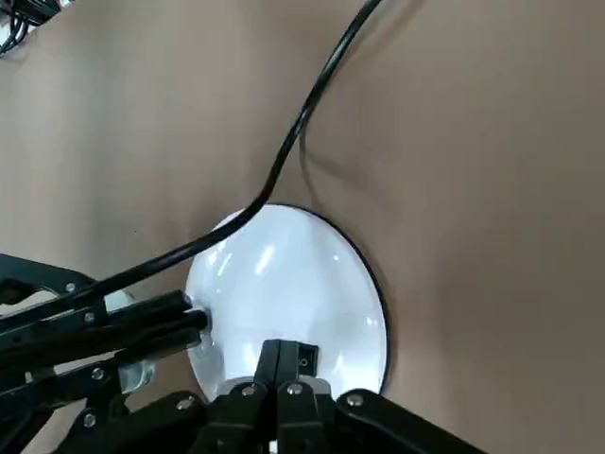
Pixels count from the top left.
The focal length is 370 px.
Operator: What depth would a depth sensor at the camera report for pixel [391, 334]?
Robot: About 17.5 centimetres.
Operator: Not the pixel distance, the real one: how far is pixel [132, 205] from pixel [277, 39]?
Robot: About 17.6 centimetres.
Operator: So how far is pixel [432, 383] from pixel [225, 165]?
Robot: About 17.3 centimetres.
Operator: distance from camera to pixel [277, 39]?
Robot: About 21.7 centimetres.
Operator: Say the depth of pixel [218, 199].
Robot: About 24.2 centimetres.
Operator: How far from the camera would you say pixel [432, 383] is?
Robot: About 16.3 centimetres.
